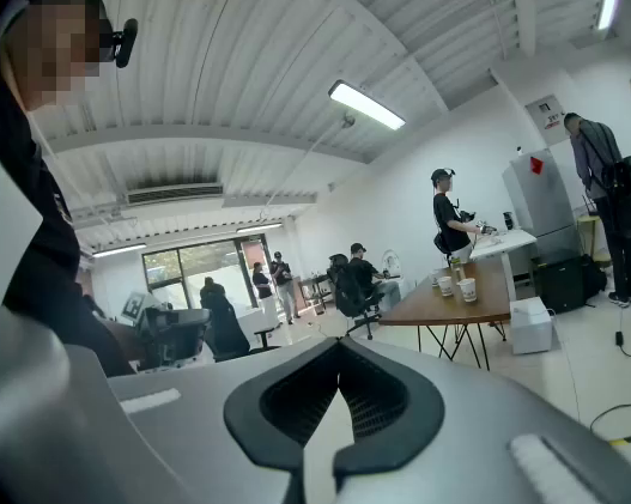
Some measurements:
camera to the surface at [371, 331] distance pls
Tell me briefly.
The distance from the camera to the surface at [371, 331] is 2.33 m.
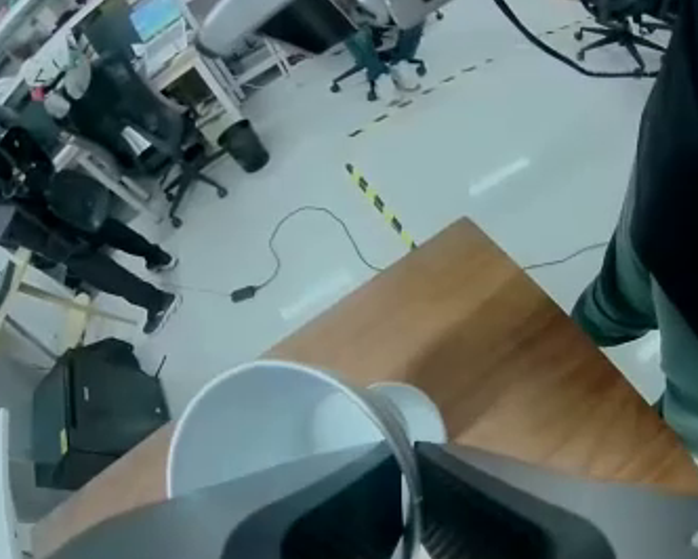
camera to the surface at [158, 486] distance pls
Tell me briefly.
The distance from the camera to the surface at [158, 486] is 0.33 m.
